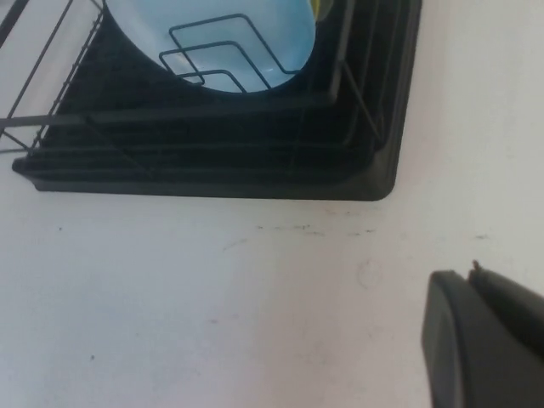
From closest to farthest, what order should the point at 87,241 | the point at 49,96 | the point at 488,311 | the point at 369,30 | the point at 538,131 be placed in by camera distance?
the point at 488,311
the point at 538,131
the point at 369,30
the point at 87,241
the point at 49,96

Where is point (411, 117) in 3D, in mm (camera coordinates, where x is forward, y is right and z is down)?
(442, 126, -79)

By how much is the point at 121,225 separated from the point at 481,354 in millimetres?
488

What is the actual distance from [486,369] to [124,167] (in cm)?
49.2

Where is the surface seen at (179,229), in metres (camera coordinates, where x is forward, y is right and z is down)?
(0.495, -0.082, 0.019)

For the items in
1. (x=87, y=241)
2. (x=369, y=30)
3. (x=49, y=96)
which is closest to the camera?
(x=369, y=30)

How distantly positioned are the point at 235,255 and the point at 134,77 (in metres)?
0.28

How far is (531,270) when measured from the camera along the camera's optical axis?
34.4cm

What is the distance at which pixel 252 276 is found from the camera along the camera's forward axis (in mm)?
434

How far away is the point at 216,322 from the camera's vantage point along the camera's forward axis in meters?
0.43

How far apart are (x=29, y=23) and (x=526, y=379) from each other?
0.93m

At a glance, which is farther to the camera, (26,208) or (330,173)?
(26,208)

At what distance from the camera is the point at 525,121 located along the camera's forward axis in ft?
1.30

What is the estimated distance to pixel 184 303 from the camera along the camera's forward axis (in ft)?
1.48

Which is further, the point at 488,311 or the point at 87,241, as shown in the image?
the point at 87,241

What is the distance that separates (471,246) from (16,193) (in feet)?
1.74

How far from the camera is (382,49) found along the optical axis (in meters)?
0.44

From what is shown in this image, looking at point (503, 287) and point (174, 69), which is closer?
point (503, 287)

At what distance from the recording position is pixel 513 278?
13.61 inches

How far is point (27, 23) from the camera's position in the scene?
84.1cm

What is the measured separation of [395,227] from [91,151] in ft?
1.11

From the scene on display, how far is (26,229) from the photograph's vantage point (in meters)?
0.60

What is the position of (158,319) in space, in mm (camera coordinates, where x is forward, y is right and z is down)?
(454, -94, 97)
